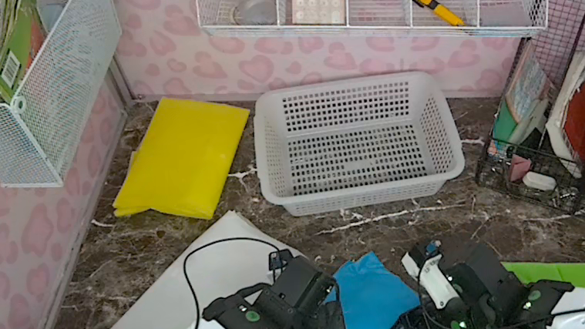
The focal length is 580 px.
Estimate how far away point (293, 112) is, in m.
1.13
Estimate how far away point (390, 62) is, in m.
1.21
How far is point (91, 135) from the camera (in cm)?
116.1
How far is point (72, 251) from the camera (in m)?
1.06
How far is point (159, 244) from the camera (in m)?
1.01
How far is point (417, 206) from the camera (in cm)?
105.6
